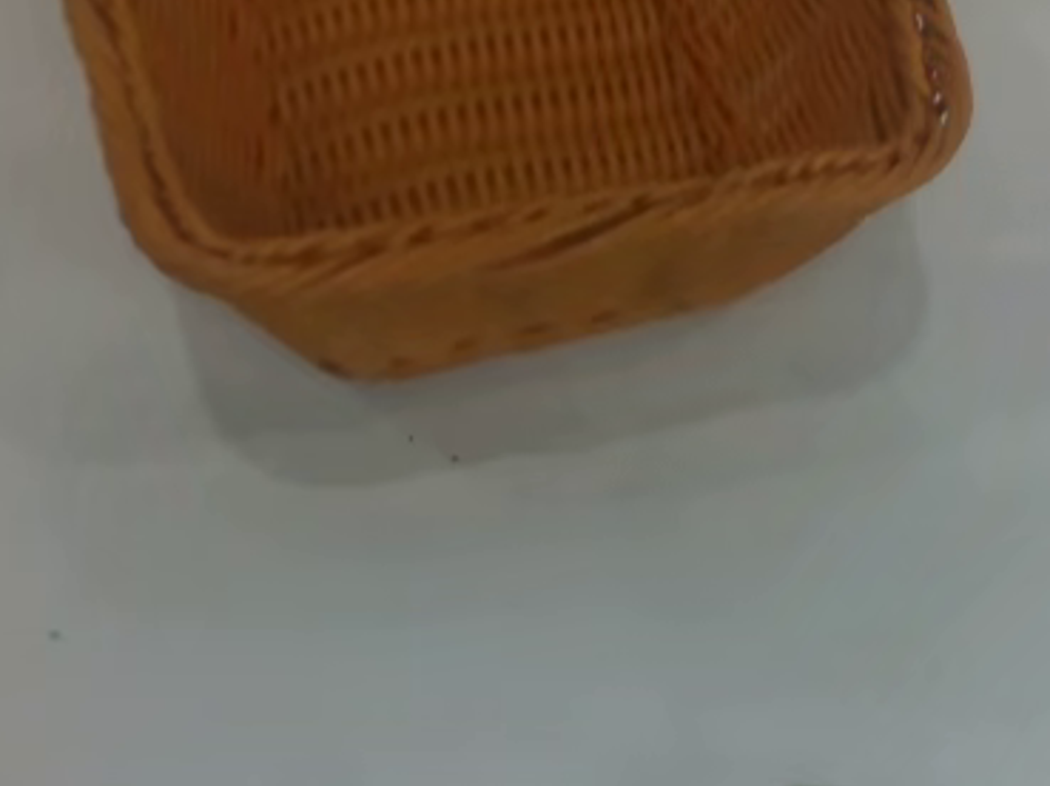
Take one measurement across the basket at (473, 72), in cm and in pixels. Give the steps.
True size ≈ 19.6 cm
Edge pixels: (92, 82), (966, 82)
Size in pixels = 966 − 92 = 874 px
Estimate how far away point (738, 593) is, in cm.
44.4
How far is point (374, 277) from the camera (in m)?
0.368
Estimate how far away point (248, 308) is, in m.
0.379
